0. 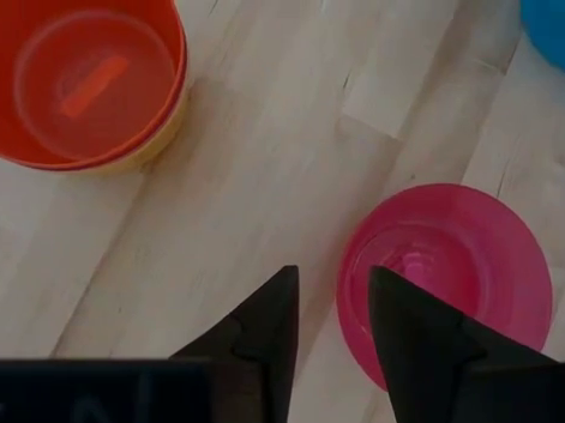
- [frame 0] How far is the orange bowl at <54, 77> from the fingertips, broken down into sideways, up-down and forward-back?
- left: 157mm, up: 57mm, forward: 144mm
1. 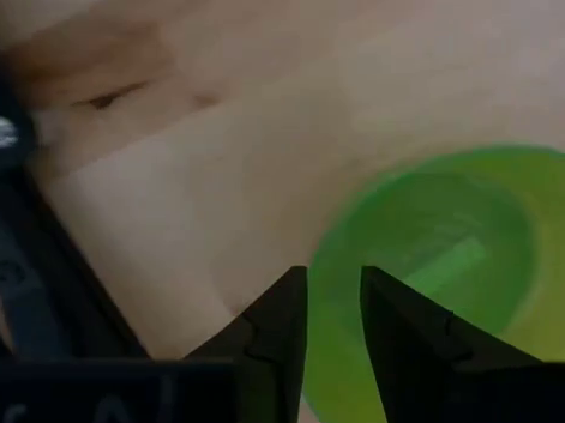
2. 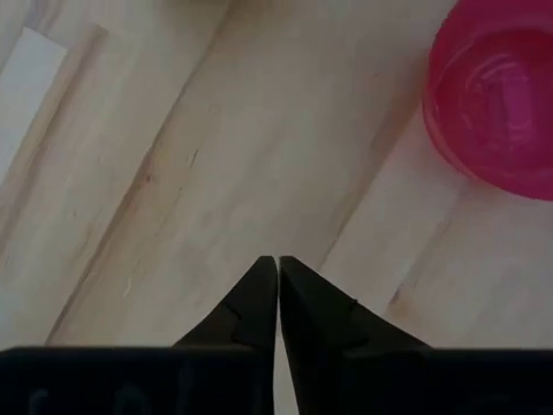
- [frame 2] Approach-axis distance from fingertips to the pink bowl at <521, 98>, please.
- 133mm
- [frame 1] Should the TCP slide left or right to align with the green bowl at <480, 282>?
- right
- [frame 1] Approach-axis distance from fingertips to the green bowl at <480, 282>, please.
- 44mm
